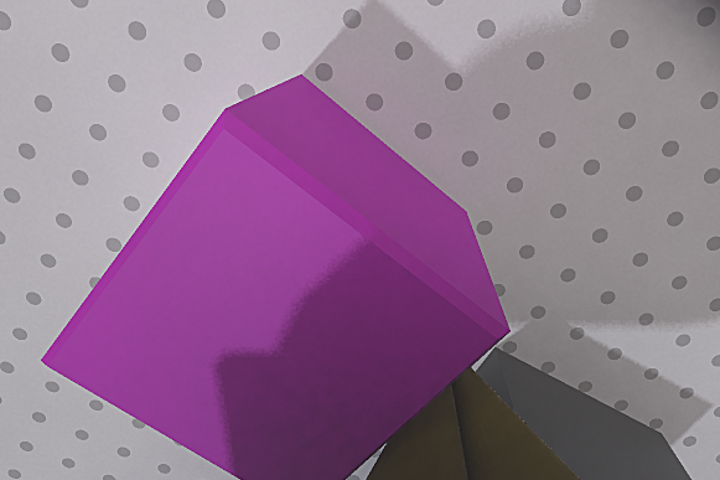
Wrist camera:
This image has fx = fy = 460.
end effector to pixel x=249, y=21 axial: 0.6 inches.
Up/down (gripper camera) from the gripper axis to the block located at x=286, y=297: Up.
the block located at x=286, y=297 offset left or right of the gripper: Left 0.9 inches.
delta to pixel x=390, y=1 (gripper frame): Left 0.4 inches, up 2.6 inches, forward 0.6 inches.
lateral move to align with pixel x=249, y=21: Left 1.4 inches.
